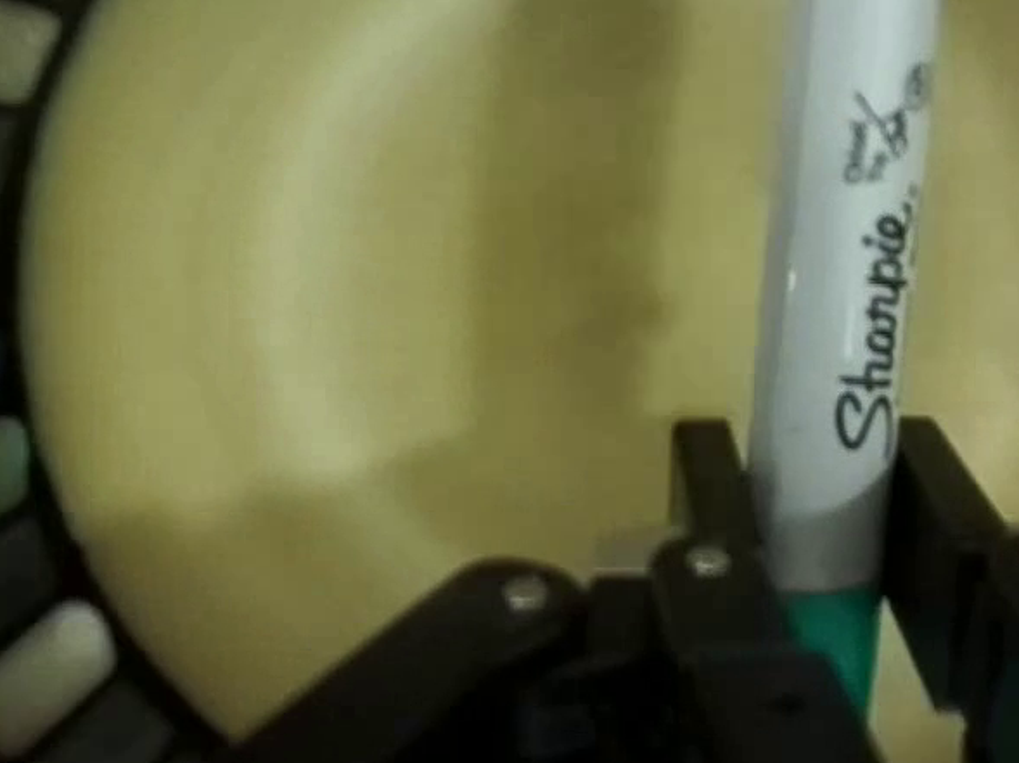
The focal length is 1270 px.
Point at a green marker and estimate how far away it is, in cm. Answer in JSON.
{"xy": [846, 256], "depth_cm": 14.4}
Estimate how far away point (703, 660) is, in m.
0.103
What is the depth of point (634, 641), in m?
0.122
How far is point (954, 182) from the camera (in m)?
0.180
